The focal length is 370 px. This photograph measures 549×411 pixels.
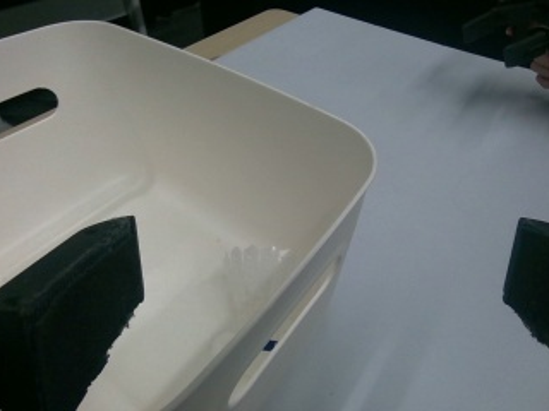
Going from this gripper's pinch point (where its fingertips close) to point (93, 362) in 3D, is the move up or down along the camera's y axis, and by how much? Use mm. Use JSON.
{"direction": "down", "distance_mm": 22}

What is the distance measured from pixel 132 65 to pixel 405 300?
10.98 inches

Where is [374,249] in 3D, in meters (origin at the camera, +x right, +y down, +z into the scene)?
(0.089, 0.039, 0.327)

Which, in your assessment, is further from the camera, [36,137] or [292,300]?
[36,137]

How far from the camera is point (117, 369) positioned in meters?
0.251

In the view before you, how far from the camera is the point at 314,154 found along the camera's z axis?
0.729 feet

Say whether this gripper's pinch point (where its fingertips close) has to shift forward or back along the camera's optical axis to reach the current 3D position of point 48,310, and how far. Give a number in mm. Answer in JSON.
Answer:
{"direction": "back", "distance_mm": 55}

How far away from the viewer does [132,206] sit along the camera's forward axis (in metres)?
0.348

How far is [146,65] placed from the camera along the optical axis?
0.276 metres

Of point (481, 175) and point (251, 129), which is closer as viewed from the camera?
point (251, 129)

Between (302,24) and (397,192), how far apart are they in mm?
429

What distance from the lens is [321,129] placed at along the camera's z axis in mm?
208

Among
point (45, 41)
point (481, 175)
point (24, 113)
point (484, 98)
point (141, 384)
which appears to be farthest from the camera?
point (24, 113)

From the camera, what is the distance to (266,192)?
27.2cm

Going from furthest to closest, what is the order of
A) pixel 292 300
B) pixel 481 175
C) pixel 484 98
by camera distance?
1. pixel 484 98
2. pixel 481 175
3. pixel 292 300

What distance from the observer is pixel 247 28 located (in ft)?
2.283

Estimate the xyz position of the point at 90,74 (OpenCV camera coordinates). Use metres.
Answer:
(-0.145, -0.104, 0.299)

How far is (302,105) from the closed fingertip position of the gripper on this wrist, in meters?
0.114

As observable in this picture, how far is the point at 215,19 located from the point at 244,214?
1.549 metres

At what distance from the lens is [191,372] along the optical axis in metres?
0.251

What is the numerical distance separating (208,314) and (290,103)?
164 millimetres

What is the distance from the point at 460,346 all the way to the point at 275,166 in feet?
0.620

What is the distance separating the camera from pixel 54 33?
271 millimetres

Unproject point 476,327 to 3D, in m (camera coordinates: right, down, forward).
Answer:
(0.154, 0.094, 0.276)

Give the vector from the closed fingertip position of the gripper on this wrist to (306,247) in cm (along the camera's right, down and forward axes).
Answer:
(0.9, 2.3, 15.8)

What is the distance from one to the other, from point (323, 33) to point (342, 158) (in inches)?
20.08

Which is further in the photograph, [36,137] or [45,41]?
[36,137]
